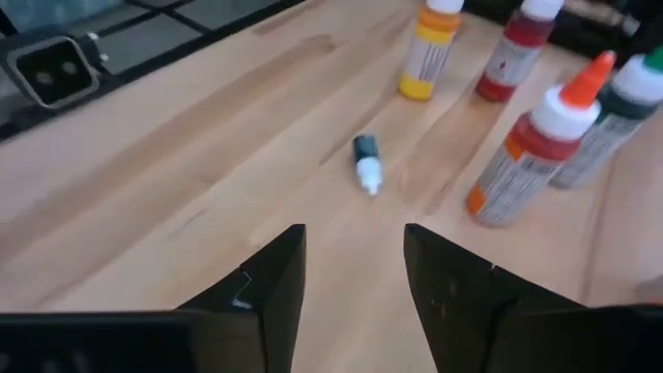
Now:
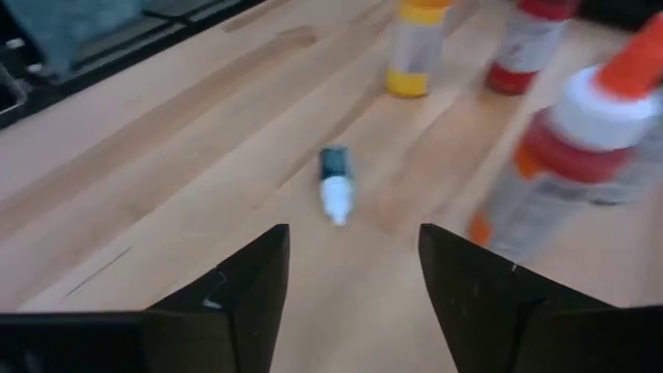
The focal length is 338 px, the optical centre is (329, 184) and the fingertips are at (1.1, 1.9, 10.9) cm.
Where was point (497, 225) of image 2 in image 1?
[490, 195]
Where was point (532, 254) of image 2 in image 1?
[514, 219]
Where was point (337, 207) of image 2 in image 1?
[370, 182]
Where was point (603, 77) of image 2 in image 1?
[569, 92]
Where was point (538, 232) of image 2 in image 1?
[520, 200]
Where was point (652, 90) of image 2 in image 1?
[596, 102]
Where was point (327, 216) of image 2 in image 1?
[363, 189]
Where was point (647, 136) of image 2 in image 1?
[592, 136]
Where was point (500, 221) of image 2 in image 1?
[493, 192]
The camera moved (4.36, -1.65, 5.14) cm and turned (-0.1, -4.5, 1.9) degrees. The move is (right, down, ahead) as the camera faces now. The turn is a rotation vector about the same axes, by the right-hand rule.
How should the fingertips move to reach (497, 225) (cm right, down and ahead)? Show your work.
Same point in image 1: (490, 195)
Lens distortion: small
Without the rotation = (490, 195) rotated by (0.1, 4.5, -1.9) degrees = (524, 189)
Shift in y = 189 - 225 = -36 px
Pixels from centre = 189 - 184 = 5 px
Depth = (focal length · move down - pixels from centre · move ahead) / shift = (338 · (-1.65) - 5 · 5.14) / (-36) = (-557.7 - 25.7) / (-36) = -583.4 / (-36) = 16.2 cm
Right of the camera = (x - centre x) · depth / focal length = (497 - 329) · 16.2 / 338 = 8.1 cm
Down from the camera = (y - centre y) · depth / focal length = (225 - 184) · 16.2 / 338 = 2.0 cm
Offset = (right, down, depth) - fingertips = (8.1, 2.0, 16.2) - (1.1, 1.9, 10.9) = (7.0, 0.1, 5.3) cm
Would the fingertips close on that exact spot? no
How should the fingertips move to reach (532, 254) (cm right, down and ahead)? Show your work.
Same point in image 1: (514, 219)
Lens distortion: small
Without the rotation = (514, 219) rotated by (0.1, 4.5, -1.9) degrees = (551, 213)
Shift in y = 213 - 254 = -41 px
Pixels from centre = 213 - 184 = 29 px
Depth = (focal length · move down - pixels from centre · move ahead) / shift = (338 · (-1.65) - 29 · 5.14) / (-41) = (-557.7 - 149.06) / (-41) = -706.76 / (-41) = 17.2 cm
Right of the camera ≈ 10.5 cm
Down from the camera ≈ 3.6 cm
Offset = (right, down, depth) - fingertips = (10.5, 3.6, 17.2) - (1.1, 1.9, 10.9) = (9.4, 1.7, 6.3) cm
Would the fingertips close on that exact spot? no
